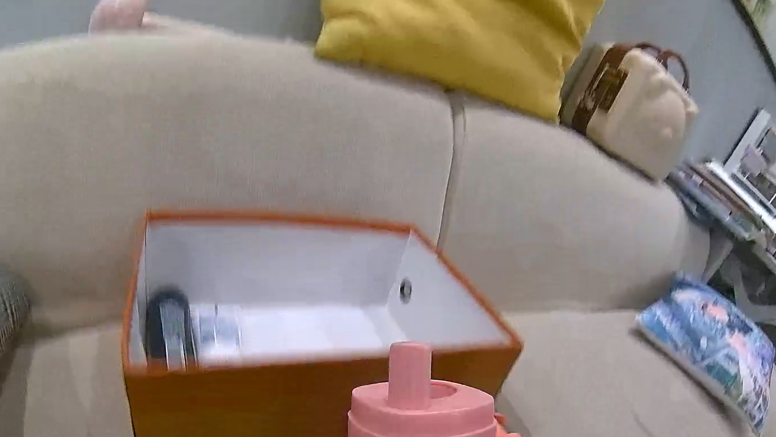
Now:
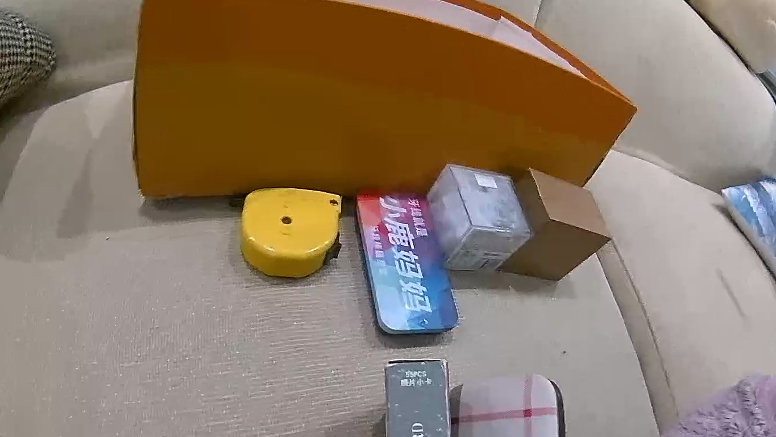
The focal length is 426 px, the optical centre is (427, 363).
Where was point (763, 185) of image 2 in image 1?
[675, 296]
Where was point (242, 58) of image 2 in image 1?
[209, 407]
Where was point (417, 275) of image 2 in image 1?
out of view
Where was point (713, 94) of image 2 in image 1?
[616, 224]
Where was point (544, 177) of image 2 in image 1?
hidden
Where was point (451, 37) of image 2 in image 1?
[360, 360]
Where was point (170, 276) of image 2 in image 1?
out of view
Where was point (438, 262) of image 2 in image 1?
out of view
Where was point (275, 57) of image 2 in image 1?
[233, 403]
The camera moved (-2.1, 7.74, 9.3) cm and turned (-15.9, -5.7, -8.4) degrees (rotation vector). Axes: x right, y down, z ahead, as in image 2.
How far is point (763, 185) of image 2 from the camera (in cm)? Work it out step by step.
Match in image 1: (675, 296)
Lens distortion: too large to triangulate
Depth ≈ 54.0 cm
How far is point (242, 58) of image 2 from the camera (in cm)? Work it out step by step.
Match in image 1: (209, 407)
Lens distortion: too large to triangulate
Depth ≈ 13.6 cm
